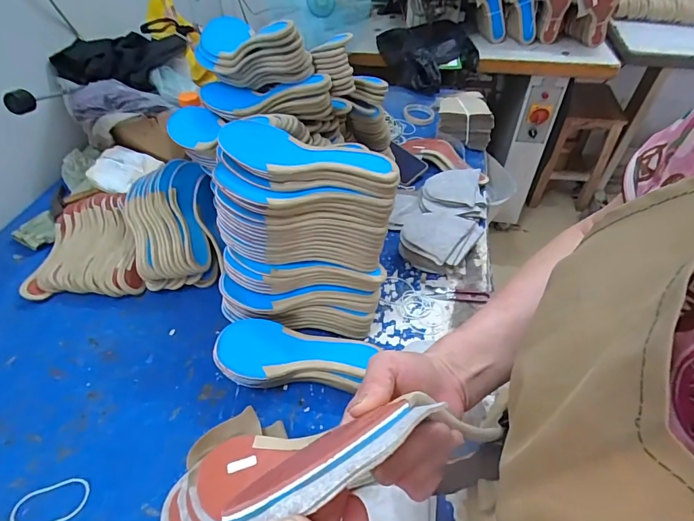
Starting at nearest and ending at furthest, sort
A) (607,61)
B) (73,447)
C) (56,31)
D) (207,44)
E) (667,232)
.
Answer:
(667,232) → (73,447) → (207,44) → (56,31) → (607,61)

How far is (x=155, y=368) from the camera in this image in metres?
0.606

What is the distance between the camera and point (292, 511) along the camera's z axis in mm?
161

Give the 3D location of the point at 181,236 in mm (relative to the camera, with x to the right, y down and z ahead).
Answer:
(-272, -40, 667)

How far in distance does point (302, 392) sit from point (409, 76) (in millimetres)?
984

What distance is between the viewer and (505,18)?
4.252 feet

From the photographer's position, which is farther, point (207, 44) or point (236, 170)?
point (207, 44)

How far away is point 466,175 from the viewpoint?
84.3cm

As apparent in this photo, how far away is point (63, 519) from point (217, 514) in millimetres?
201

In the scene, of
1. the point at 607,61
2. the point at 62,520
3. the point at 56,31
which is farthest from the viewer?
the point at 607,61

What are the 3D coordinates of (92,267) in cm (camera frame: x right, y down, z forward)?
(-42.9, 1.1, 68.4)

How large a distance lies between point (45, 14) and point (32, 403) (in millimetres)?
781

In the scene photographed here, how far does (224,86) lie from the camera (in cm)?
68.5

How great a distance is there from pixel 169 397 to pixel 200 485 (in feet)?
0.543

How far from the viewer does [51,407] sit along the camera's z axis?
0.559 meters

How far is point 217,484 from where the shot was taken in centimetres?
44.1

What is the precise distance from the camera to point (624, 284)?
0.666 feet

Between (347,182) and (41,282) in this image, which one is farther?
(41,282)

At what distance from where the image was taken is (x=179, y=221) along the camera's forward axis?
67.9cm

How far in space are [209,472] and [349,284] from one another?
0.296 meters

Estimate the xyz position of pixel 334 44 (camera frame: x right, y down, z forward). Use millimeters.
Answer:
(-20, -329, 623)

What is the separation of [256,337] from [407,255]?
0.309 m

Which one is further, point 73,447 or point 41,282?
point 41,282
